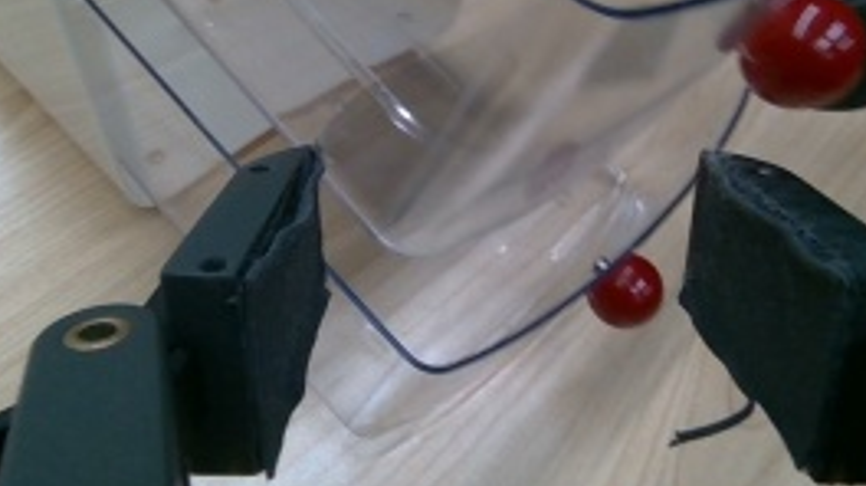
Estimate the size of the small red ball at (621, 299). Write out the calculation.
Physical span ≈ 1.7 cm
Opposite edges: (601, 320), (655, 266)
Span in the image = sqrt((655 - 601)^2 + (320 - 266)^2) = 76 px
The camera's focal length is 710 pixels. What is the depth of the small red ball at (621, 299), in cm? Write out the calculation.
Depth = focal length * physical span / span in the image = 710 * 1.7 / 76 = 15.9 cm
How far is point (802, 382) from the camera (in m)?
0.076
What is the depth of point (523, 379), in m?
0.179
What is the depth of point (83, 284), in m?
0.183
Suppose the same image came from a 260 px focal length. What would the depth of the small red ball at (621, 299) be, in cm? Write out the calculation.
Depth = focal length * physical span / span in the image = 260 * 1.7 / 76 = 5.8 cm
